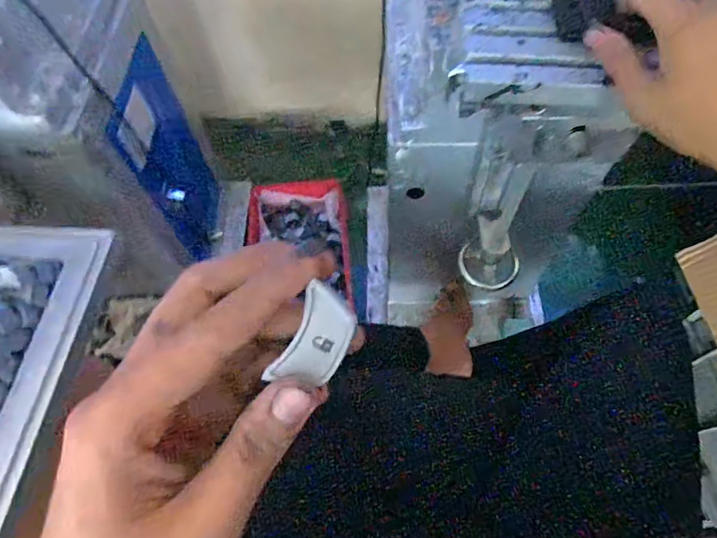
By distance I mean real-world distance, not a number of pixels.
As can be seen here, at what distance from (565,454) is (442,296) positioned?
0.457 metres

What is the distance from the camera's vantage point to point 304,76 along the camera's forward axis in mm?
1473

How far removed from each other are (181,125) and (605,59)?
0.830 metres

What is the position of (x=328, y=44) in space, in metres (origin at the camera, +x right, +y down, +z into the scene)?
(-0.087, -0.694, 1.409)

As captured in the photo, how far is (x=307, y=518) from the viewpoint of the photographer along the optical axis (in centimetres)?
49.8

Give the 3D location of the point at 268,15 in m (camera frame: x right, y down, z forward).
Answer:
(-0.258, -0.744, 1.347)

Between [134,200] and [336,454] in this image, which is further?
[134,200]

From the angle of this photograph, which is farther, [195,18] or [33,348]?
[195,18]

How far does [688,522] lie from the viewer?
0.410m

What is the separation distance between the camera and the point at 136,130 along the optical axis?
78.6 cm

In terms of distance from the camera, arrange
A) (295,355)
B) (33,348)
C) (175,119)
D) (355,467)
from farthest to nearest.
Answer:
1. (175,119)
2. (355,467)
3. (33,348)
4. (295,355)

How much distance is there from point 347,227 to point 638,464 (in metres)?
0.864

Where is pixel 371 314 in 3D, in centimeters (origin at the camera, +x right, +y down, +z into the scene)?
(3.4, 10.9, 107.0)

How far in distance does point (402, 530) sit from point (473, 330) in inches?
22.20

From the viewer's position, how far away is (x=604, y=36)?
299mm

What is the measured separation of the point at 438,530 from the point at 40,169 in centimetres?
73.3

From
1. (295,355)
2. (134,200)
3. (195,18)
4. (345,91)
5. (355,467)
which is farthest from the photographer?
(345,91)

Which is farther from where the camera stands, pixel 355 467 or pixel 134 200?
pixel 134 200

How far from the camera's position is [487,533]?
508 millimetres

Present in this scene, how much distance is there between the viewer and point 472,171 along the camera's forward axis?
63.9 centimetres

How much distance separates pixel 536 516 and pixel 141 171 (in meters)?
0.786

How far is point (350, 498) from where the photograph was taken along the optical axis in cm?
52.8

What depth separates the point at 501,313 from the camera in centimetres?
99.2
